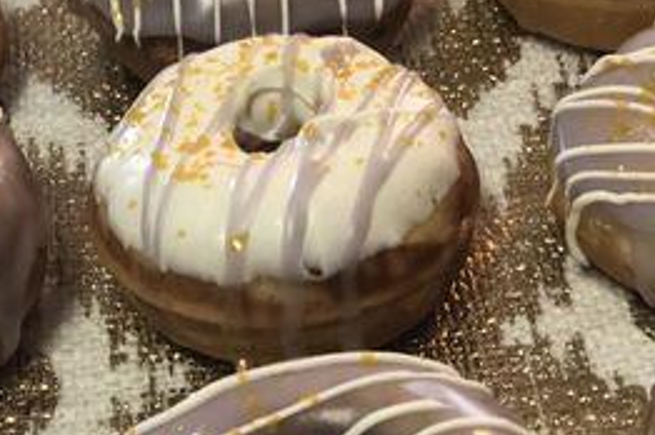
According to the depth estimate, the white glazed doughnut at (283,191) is 572 mm from the camera.
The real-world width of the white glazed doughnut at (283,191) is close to 86 mm.
